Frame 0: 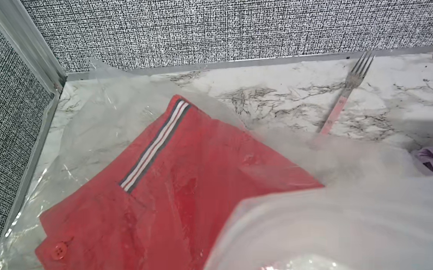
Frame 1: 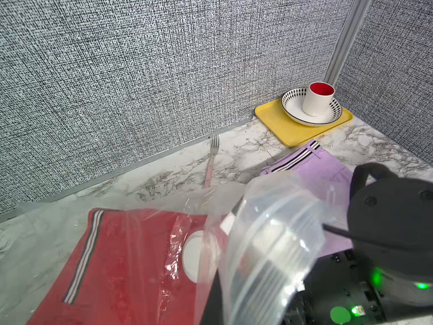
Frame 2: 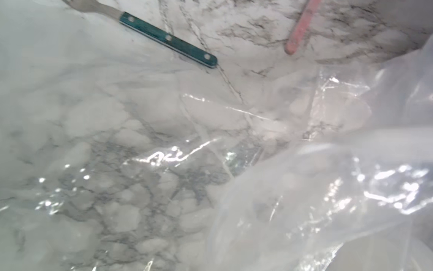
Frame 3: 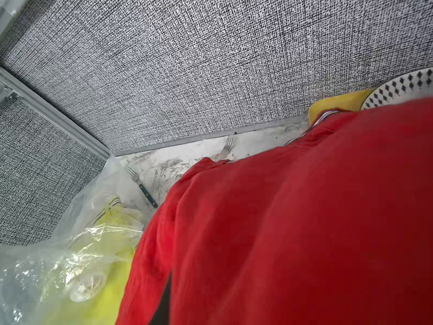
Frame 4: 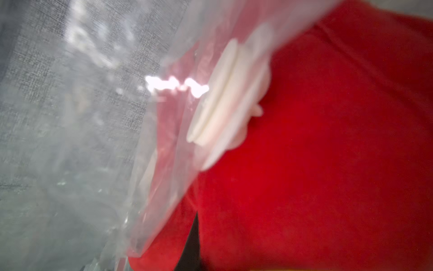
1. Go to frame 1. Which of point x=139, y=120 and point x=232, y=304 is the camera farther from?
point x=139, y=120
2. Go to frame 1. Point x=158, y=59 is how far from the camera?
46.6 cm
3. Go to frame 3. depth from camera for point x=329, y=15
29.8 cm
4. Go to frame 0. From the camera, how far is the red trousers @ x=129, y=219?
23.8 cm
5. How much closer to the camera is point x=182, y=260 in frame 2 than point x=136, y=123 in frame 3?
40.1 cm
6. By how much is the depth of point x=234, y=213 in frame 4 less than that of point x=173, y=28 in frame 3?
27.1 cm
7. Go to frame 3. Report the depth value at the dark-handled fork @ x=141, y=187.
58.0 cm
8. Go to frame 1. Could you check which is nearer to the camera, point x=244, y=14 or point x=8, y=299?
point x=8, y=299
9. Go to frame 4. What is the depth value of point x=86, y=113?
43.2 cm
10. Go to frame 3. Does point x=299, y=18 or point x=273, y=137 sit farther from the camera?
point x=273, y=137
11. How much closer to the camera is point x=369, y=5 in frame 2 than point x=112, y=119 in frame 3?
27.9 cm
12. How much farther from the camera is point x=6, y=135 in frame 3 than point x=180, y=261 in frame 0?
30.6 cm
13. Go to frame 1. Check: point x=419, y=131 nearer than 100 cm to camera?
yes
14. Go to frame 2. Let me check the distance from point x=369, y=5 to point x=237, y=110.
22.0 cm
